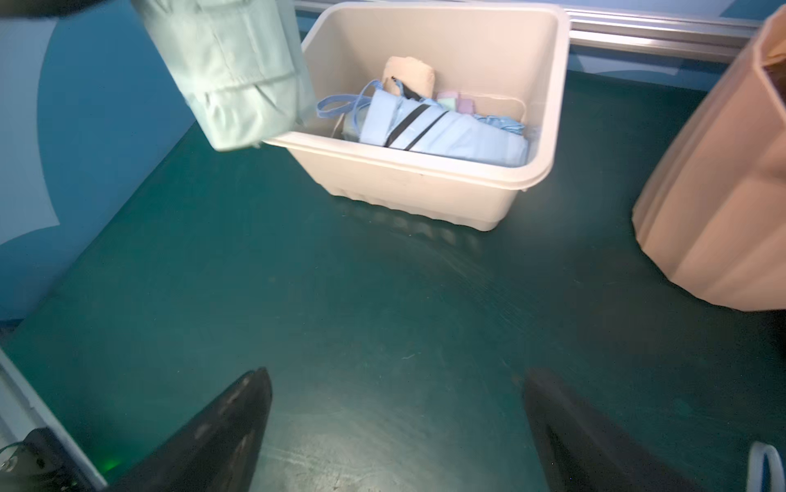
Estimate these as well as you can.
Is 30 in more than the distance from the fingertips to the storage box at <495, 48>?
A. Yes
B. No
A.
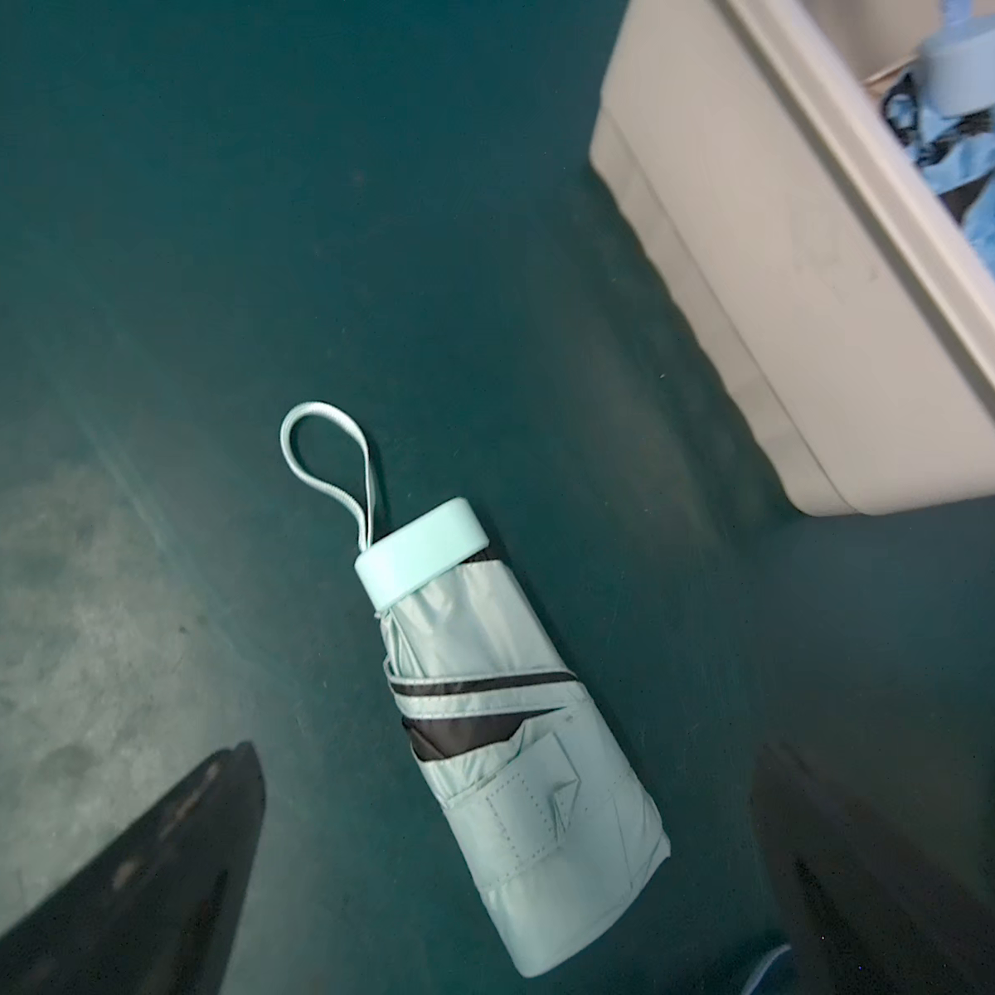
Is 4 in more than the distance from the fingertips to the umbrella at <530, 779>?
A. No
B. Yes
A.
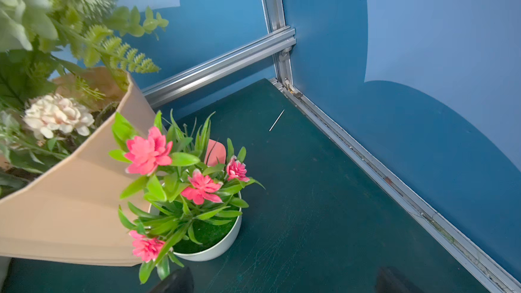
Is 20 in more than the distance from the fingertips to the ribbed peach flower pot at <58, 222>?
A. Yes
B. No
A.
